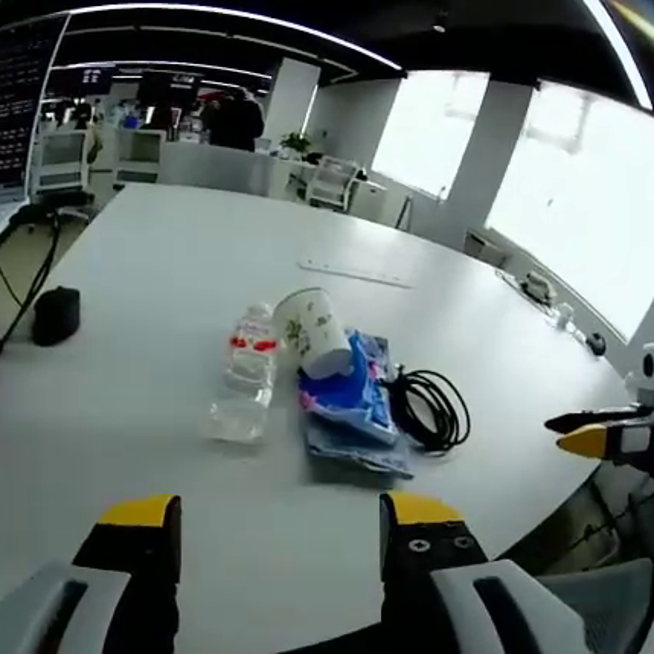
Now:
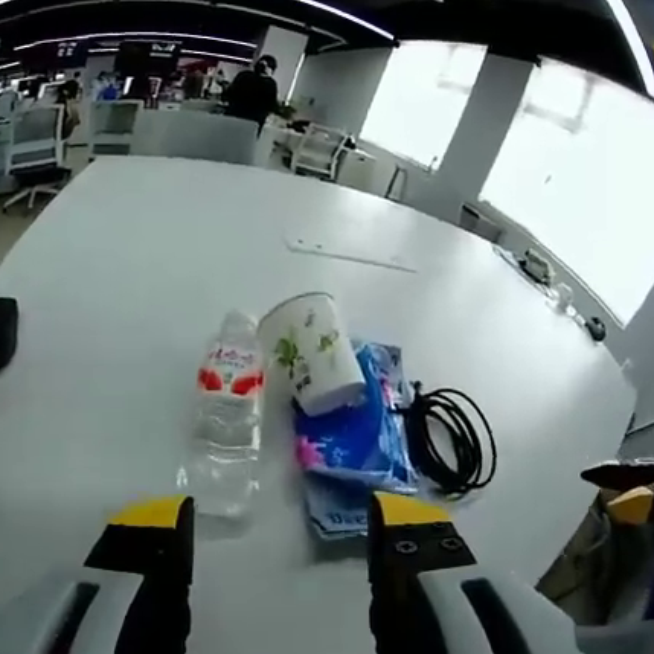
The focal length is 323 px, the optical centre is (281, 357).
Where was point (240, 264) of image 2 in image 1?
[259, 277]
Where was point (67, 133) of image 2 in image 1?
[92, 158]
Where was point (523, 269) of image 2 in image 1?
[524, 290]
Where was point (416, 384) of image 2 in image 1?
[401, 367]
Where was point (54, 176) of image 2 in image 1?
[79, 199]
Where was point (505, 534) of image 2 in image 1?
[484, 492]
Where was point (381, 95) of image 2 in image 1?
[392, 126]
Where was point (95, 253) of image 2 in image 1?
[140, 263]
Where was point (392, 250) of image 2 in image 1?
[393, 270]
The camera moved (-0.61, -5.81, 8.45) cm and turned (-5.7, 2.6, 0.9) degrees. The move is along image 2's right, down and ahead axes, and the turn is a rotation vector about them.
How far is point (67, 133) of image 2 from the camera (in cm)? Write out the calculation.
In image 1: (92, 158)
Lens distortion: too large to triangulate
Depth: about 167.6 cm
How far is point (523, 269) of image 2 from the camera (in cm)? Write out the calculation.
In image 1: (524, 290)
Lens distortion: too large to triangulate
Depth: about 127.8 cm
